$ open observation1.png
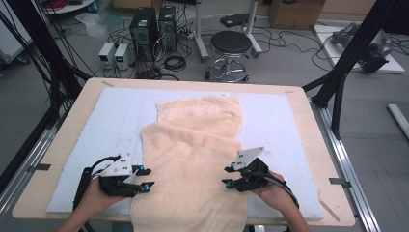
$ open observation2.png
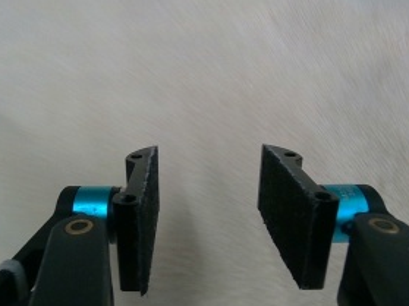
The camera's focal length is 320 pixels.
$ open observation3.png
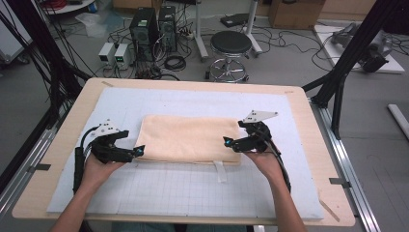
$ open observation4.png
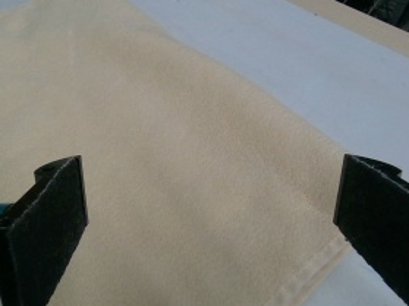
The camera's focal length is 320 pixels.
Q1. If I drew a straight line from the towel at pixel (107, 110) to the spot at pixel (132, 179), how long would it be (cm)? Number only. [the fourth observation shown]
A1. 5.8

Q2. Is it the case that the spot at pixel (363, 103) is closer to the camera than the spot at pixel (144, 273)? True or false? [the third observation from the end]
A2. False

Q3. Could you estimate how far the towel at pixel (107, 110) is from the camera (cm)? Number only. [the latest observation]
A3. 22.3

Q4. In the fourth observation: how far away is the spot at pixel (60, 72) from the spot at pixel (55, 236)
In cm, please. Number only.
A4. 19.7

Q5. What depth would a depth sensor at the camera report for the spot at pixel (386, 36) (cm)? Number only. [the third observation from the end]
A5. 19.4

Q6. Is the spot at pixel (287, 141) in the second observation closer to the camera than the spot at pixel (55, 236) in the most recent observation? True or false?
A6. False

